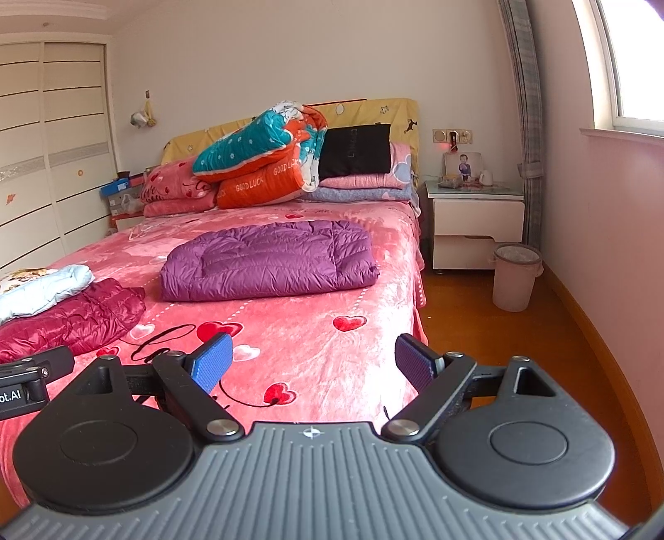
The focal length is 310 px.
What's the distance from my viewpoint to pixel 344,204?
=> Relative to the camera, pixel 344,204 sits at a depth of 4.8ft.
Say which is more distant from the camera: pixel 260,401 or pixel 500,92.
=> Of pixel 260,401 and pixel 500,92, the more remote from the camera is pixel 500,92.
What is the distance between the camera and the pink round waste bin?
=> From where the picture was taken, the pink round waste bin is about 3.9ft away.
